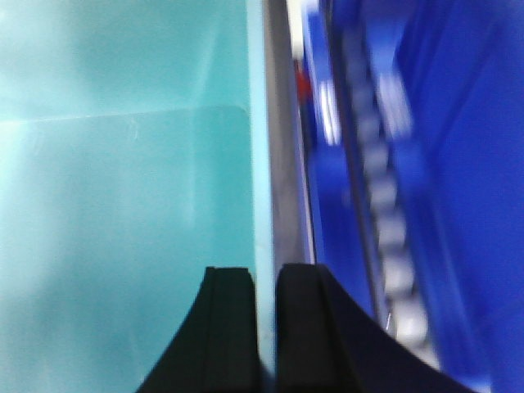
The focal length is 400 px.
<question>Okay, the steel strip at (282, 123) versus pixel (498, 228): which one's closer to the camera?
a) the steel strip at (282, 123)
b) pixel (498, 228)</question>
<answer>b) pixel (498, 228)</answer>
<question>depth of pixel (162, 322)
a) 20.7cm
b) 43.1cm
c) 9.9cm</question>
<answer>a) 20.7cm</answer>
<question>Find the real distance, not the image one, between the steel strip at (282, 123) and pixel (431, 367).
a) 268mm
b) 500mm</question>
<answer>a) 268mm</answer>
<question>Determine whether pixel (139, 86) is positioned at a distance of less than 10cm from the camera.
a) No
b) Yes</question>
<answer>a) No</answer>
